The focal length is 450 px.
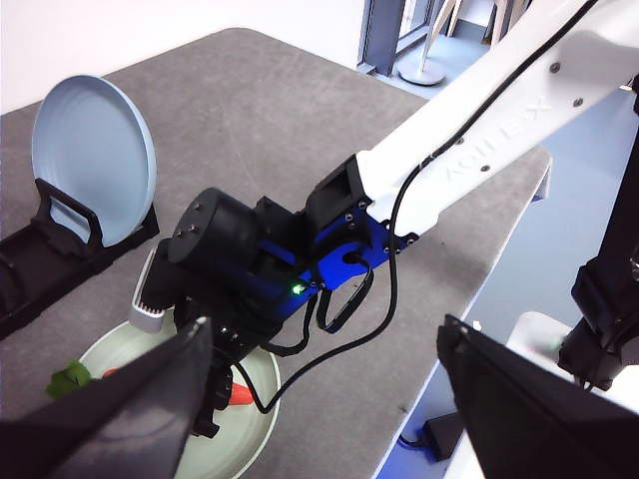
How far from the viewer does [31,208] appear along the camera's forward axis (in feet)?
2.017

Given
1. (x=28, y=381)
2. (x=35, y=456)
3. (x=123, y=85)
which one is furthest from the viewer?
(x=123, y=85)

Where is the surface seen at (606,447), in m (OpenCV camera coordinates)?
(0.041, 0.031, 0.067)

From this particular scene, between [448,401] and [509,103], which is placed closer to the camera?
[509,103]

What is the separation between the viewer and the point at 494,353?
0.342ft

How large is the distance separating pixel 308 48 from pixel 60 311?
1152 mm

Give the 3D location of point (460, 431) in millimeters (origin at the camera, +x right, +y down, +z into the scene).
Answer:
(310, 445, 1057)

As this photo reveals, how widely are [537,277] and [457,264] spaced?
110.8cm

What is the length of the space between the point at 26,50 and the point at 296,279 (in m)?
0.717

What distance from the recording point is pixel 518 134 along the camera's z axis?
27.8 cm

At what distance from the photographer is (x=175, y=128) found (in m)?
0.772

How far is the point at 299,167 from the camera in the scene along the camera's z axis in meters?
0.726

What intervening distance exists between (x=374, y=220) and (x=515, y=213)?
0.464 meters

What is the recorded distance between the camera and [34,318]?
495 millimetres

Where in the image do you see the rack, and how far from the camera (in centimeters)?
(39, 255), 54.7 centimeters

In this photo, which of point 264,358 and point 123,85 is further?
point 123,85

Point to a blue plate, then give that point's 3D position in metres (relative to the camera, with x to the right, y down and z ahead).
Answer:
(93,159), at (-0.284, -0.099, 0.555)

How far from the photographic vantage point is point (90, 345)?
0.480 metres

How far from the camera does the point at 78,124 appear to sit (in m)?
0.558
